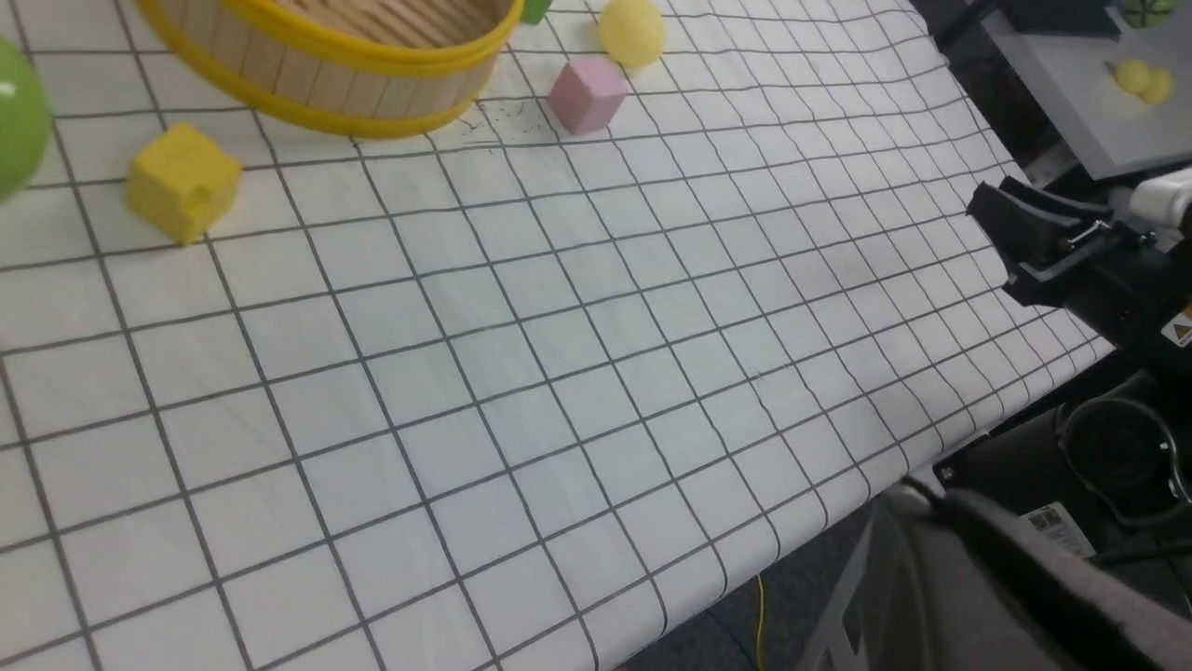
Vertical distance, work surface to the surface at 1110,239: 18 centimeters
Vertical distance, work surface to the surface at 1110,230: 18 centimeters
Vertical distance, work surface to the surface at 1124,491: 12 centimeters
